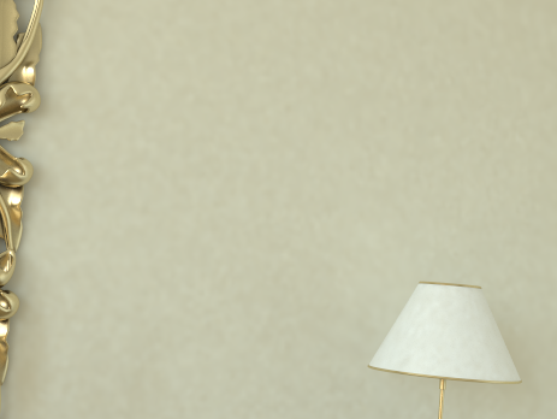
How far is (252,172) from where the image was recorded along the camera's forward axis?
2856mm

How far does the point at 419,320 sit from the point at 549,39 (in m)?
1.13

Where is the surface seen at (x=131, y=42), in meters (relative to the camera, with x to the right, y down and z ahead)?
(-0.38, -0.43, 2.73)

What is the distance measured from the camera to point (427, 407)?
3.06 metres

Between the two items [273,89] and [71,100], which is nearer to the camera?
[71,100]

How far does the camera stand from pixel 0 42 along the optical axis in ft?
8.38

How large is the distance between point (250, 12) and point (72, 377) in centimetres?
107

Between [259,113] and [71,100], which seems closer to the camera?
[71,100]

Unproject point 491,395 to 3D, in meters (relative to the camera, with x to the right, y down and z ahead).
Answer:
(0.62, 0.54, 3.15)

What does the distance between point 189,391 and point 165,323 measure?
191 mm

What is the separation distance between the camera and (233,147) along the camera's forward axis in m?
2.84

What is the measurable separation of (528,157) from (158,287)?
122 cm

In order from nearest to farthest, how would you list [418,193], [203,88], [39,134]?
[39,134] → [203,88] → [418,193]

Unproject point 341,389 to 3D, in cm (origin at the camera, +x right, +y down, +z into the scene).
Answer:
(17, 49, 294)

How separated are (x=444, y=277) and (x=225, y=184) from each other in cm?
72

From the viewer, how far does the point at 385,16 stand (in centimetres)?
305

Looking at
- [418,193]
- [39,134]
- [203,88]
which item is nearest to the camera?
[39,134]

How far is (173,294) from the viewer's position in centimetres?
275

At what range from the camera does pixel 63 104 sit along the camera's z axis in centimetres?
265

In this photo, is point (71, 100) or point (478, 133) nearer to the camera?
point (71, 100)

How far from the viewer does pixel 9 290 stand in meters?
2.53

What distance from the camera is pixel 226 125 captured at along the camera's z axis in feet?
9.29

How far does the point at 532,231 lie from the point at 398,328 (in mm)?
757
